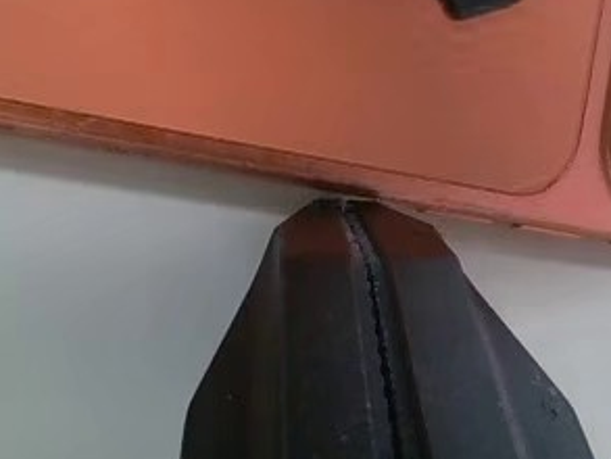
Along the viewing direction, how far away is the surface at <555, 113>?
10.0 cm

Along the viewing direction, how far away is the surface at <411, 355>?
6.5 cm

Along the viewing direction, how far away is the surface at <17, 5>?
8.3 cm

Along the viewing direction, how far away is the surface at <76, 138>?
8.9 cm

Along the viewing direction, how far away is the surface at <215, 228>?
9.7 cm

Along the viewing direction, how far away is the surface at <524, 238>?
11.0 cm

